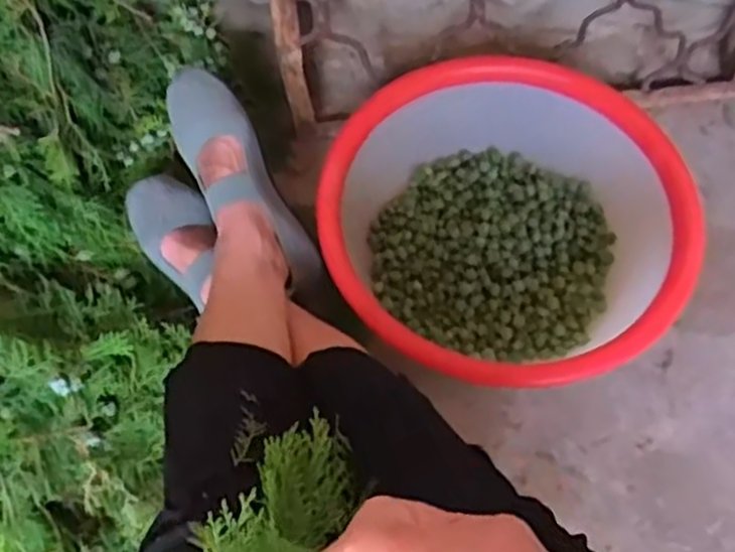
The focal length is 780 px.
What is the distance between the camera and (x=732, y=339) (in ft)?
2.688

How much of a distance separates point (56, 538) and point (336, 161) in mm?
427

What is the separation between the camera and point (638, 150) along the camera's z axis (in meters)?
0.794

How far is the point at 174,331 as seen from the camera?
74.7cm

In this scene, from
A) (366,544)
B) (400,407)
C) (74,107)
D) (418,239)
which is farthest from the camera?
(418,239)

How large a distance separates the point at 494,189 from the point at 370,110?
0.182 m

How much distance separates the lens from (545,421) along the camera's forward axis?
77.6 cm

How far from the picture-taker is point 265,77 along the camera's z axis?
91.9 cm

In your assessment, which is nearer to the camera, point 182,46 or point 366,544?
point 366,544

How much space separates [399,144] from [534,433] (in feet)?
1.176

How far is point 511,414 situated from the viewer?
0.785 m

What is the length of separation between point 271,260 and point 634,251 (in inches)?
14.81

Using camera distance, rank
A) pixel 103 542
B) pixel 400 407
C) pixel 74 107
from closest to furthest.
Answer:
pixel 400 407, pixel 103 542, pixel 74 107

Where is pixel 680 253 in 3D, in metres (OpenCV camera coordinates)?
(0.294, -0.021, 0.735)

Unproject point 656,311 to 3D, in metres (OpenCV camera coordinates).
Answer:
(0.262, 0.032, 0.708)

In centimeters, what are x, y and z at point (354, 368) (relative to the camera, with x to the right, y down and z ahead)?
(-1.0, 7.5, 63.4)

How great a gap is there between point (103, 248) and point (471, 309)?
0.381 metres

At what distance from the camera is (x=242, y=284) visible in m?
0.665

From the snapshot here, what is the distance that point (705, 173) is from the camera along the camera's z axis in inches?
35.80

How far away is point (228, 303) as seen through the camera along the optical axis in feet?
2.126

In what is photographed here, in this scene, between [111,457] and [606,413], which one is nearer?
[111,457]

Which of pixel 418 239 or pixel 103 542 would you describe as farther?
pixel 418 239

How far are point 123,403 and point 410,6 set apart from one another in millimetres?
526
